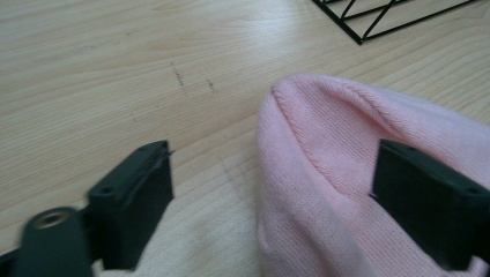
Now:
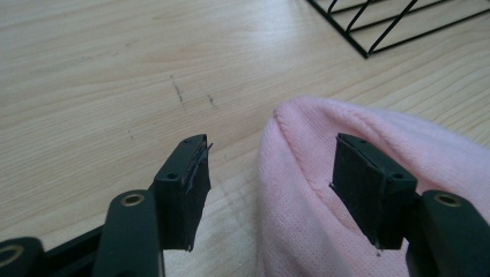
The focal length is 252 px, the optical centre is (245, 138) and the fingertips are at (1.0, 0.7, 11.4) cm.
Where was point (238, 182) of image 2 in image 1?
[238, 160]
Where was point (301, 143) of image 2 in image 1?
[297, 116]
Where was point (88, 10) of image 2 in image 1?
[89, 2]
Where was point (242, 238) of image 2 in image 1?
[242, 210]
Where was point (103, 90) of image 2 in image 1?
[106, 76]
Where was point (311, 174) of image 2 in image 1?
[308, 146]
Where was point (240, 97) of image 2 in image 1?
[239, 81]
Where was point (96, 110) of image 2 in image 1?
[99, 95]
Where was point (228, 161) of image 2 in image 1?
[228, 140]
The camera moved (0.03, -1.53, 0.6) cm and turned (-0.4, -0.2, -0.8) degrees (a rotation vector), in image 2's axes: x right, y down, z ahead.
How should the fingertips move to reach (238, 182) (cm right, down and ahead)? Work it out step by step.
In image 1: (238, 160)
Lens distortion: small
With the camera's turn undone = (238, 160) rotated by (0.4, 0.2, 0.8) degrees = (239, 158)
Shift in y = 158 - 182 = -24 px
Pixels from centre = 158 - 138 = 20 px
Depth = (focal length · move down - pixels from centre · move ahead) / shift = (252 · (-1.53) - 20 · 0.6) / (-24) = (-385.56 - 12) / (-24) = -397.56 / (-24) = 16.6 cm
Right of the camera = (x - centre x) · depth / focal length = (238 - 245) · 16.6 / 252 = -0.5 cm
Down from the camera = (y - centre y) · depth / focal length = (182 - 138) · 16.6 / 252 = 2.9 cm
Offset = (right, down, depth) - fingertips = (-0.5, 2.9, 16.6) - (1.0, 0.7, 11.4) = (-1.5, 2.2, 5.2) cm
If I closed now, would that point be between the fingertips? no
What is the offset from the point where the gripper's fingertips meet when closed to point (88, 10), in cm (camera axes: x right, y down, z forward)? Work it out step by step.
In image 1: (89, 2)
Lens distortion: small, but there's too little parallax to triangulate reliably
Estimated depth ≈ 24.7 cm
Right of the camera ≈ -15.6 cm
Down from the camera ≈ -12.7 cm
Offset = (right, down, depth) - fingertips = (-15.6, -12.7, 24.7) - (1.0, 0.7, 11.4) = (-16.6, -13.4, 13.3) cm
If I closed now, would that point be between the fingertips? no
